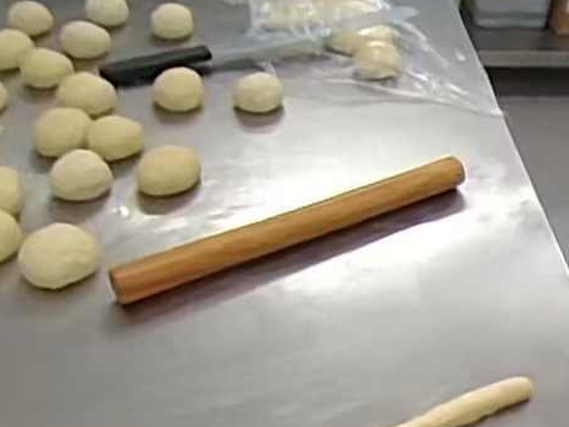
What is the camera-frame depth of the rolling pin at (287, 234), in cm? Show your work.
Opposite edges: (110, 288), (464, 171)
Real size across the view ≈ 29.4 cm
Size in the image = √((464 - 110)² + (288 - 171)²) = 373 px
Focal length ≈ 820 px
Distance = focal length · real size / size in the image = 820 · 29.4 / 373 = 64.6 cm
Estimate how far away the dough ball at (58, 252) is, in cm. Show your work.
Opposite edges: (17, 256), (100, 256)
Real size across the view ≈ 6.1 cm
Size in the image = 100 - 17 = 83 px
Distance = focal length · real size / size in the image = 820 · 6.1 / 83 = 60.3 cm
